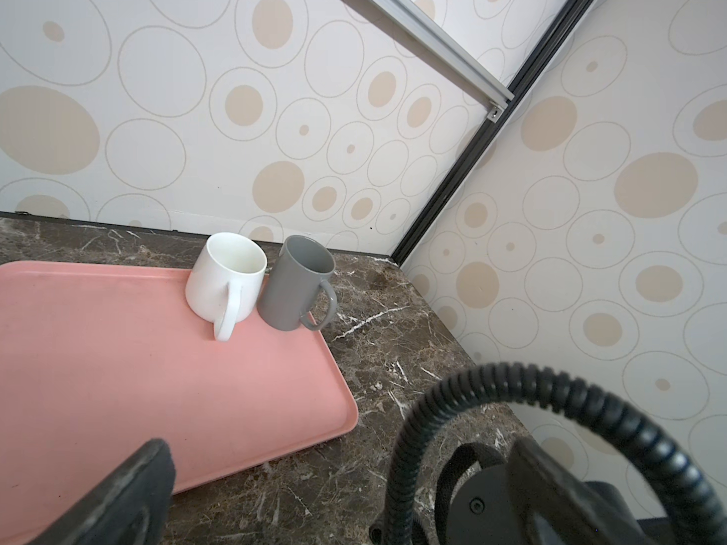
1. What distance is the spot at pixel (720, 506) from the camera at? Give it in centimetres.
about 7.9 cm
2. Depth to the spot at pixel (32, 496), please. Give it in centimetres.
about 23.3 cm
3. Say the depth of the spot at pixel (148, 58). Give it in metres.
about 0.394 m
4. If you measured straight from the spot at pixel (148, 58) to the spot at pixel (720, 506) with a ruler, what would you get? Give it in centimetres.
about 55.5 cm
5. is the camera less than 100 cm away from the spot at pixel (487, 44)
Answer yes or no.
yes
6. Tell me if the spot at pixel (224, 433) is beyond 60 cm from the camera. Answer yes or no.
no
